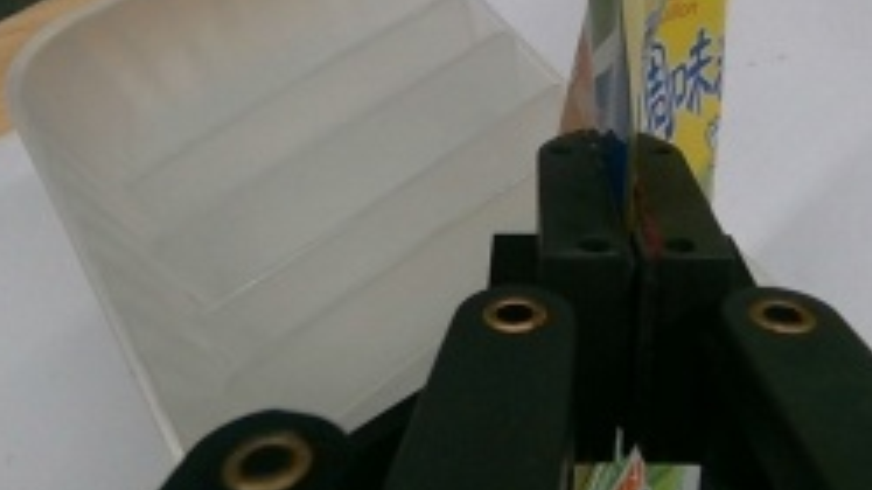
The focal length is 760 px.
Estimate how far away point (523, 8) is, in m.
0.338
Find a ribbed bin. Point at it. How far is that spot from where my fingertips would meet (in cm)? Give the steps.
Where the fingertips would meet: pixel (594, 201), depth ≈ 11.4 cm
Ribbed bin: pixel (260, 134), depth ≈ 25.6 cm
Forward = object depth − fingertip depth = 25.6 − 11.4 = 14.2 cm
Right of the fingertips ≈ -10.0 cm
Down from the fingertips ≈ -1.3 cm
Total distance = √(forward² + right² + down²) = √(14.2² + (-10.0)² + (-1.3)²) = 17.4 cm
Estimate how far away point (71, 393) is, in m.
0.256
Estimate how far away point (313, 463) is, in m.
0.057
